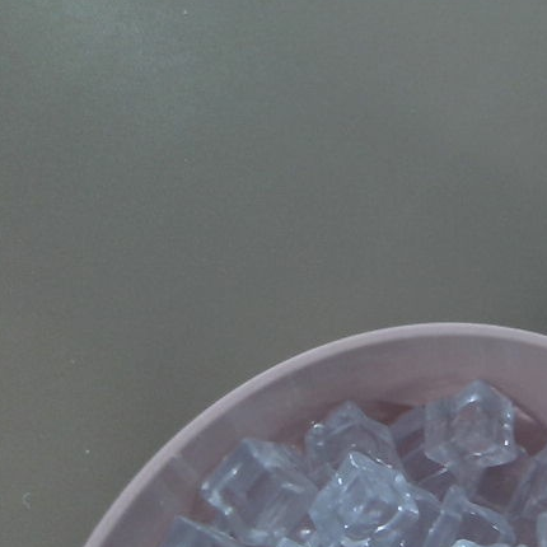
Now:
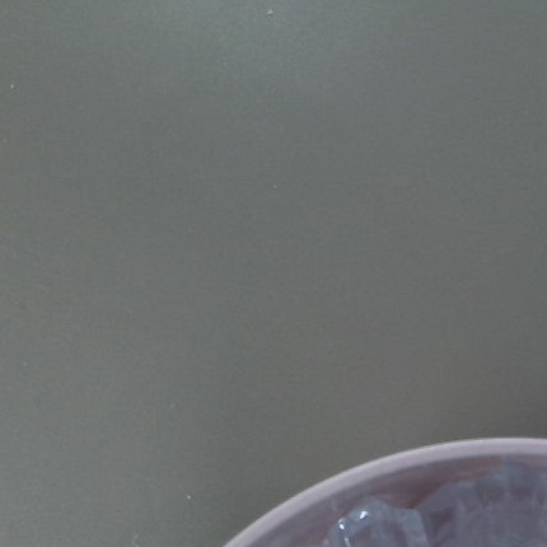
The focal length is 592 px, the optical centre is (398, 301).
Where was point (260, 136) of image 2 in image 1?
[177, 117]
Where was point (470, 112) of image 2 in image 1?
[370, 109]
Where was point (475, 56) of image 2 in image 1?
[374, 64]
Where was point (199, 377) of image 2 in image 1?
[108, 335]
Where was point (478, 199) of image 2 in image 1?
[379, 180]
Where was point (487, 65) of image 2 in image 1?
[385, 72]
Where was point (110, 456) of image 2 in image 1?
[7, 414]
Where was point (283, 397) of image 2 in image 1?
[194, 353]
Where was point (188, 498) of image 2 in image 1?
[93, 454]
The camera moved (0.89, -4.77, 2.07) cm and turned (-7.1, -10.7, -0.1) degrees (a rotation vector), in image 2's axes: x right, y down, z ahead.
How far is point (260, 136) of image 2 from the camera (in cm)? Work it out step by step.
Same point in image 1: (177, 117)
Lens distortion: small
With the camera's turn undone = (177, 117) rotated by (7.1, 10.7, 0.1) degrees = (289, 44)
Disparity in y = 44 - 136 = -92 px
Pixels from centre = 44 - 301 = -257 px
Depth = (focal length × move down - pixels from centre × move ahead) / disparity = (592 × (-4.77) - (-257) × 2.07) / (-92) = (-2823.84 - (-531.99)) / (-92) = -2291.85 / (-92) = 24.9 cm
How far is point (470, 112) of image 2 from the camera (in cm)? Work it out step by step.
Same point in image 1: (370, 109)
Lens distortion: small
With the camera's turn undone = (370, 109) rotated by (7.1, 10.7, 0.1) degrees = (483, 22)
Disparity in y = 22 - 112 = -90 px
Pixels from centre = 22 - 301 = -279 px
Depth = (focal length × move down - pixels from centre × move ahead) / disparity = (592 × (-4.77) - (-279) × 2.07) / (-90) = (-2823.84 - (-577.53)) / (-90) = -2246.31 / (-90) = 25.0 cm
